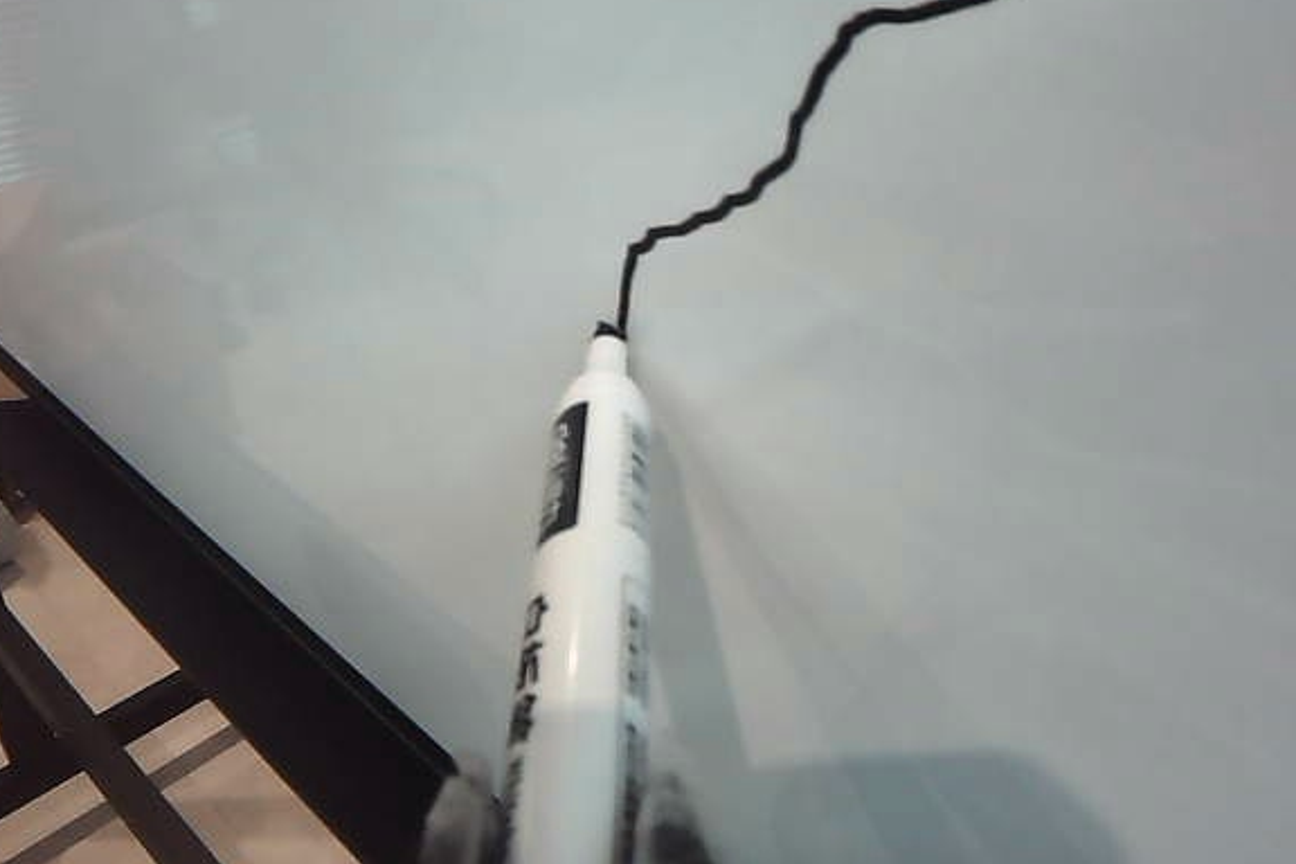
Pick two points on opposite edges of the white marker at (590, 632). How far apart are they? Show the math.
Physical size: about 1.4 cm
Opposite edges: (525, 629), (647, 636)
Size in pixels = sqrt((647 - 525)^2 + (636 - 629)^2) = 122 px
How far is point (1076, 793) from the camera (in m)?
0.153
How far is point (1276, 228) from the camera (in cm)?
10.7
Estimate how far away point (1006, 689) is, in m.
0.155
